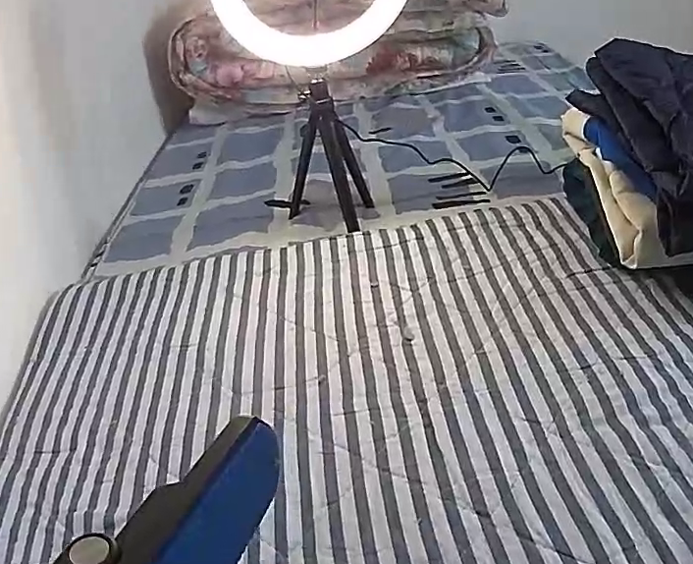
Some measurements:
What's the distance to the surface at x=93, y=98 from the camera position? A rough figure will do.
About 0.93 m
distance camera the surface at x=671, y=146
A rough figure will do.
About 0.44 m
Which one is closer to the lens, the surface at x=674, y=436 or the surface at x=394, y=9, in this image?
The surface at x=674, y=436
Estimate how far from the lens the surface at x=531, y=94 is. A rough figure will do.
About 1.22 m
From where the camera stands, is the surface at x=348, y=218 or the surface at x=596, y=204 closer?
The surface at x=596, y=204
